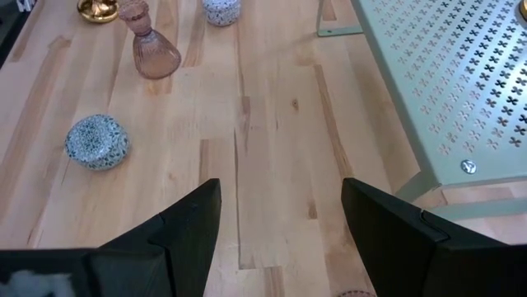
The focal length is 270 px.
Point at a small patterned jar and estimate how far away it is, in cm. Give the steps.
Position in the image: (97, 143)
Endpoints: (73, 126), (122, 158)
Apparent span = sqrt((122 - 73)^2 + (158 - 126)^2) = 59 px
Physical span ≈ 6.6 cm
Depth = focal length * physical span / apparent span = 270 * 6.6 / 59 = 30.2 cm
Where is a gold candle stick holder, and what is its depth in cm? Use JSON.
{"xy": [97, 15], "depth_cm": 45.6}
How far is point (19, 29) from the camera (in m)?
0.459
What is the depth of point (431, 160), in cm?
17.1
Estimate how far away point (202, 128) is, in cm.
35.0
